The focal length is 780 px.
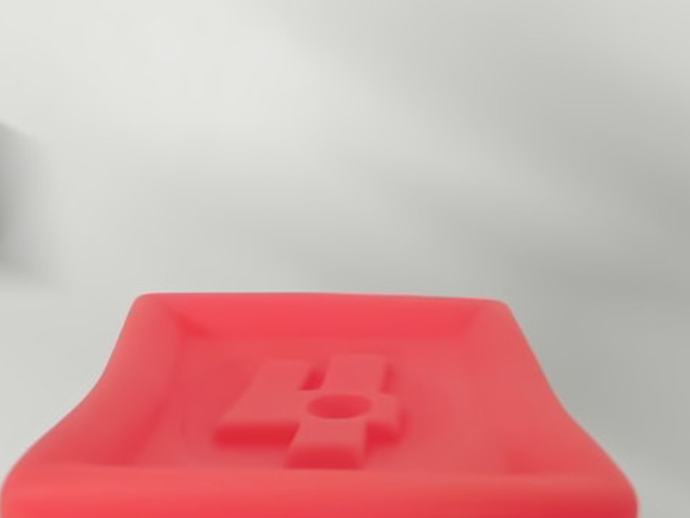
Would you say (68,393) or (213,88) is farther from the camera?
(68,393)

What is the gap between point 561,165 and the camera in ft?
0.947

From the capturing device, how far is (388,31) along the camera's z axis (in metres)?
0.277

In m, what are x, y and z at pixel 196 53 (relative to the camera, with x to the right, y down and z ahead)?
(-0.052, -0.072, 0.278)

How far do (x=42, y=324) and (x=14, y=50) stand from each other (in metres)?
0.101

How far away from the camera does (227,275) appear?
0.297 m

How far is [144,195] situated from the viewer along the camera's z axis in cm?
28.9

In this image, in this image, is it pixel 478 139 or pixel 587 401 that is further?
pixel 587 401

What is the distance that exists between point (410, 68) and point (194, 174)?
0.284ft

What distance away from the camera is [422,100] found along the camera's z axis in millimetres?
283

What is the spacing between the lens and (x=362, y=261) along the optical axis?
296mm

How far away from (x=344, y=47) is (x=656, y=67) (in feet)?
0.361

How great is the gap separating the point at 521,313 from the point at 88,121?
0.176 m

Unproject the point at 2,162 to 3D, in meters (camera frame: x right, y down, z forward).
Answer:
(-0.125, -0.035, 0.286)

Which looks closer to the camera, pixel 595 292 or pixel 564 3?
pixel 564 3

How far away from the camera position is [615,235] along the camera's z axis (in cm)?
29.5

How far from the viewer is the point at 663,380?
0.309 metres

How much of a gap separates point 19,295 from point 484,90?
0.622ft

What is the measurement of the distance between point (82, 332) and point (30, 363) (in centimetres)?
2.5

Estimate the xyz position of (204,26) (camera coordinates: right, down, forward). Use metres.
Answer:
(-0.049, -0.080, 0.276)

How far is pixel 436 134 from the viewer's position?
285 mm
